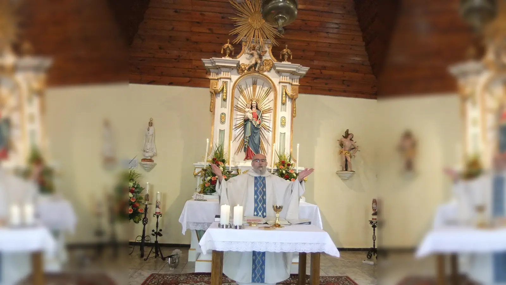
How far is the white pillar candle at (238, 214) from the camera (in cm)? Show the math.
Opposite edges: (238, 204), (237, 225)
Physical size ≈ 24.5 cm
Size in the image = √((238 − 237)² + (225 − 204)²) = 21 px
Focal length ≈ 350 px
Distance from the camera = focal length × physical size / size in the image = 350 × 24.5 / 21 = 408.3 cm
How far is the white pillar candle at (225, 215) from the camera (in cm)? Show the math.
Opposite edges: (225, 204), (224, 224)
Physical size ≈ 24.0 cm
Size in the image = √((225 − 224)² + (224 − 204)²) = 20 px
Distance from the camera = focal length × physical size / size in the image = 350 × 24.0 / 20 = 420.0 cm
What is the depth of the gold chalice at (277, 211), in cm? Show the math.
Opposite edges: (278, 204), (276, 227)
Physical size ≈ 29.4 cm
Size in the image = √((278 − 276)² + (227 − 204)²) = 23 px
Distance from the camera = focal length × physical size / size in the image = 350 × 29.4 / 23 = 447.4 cm
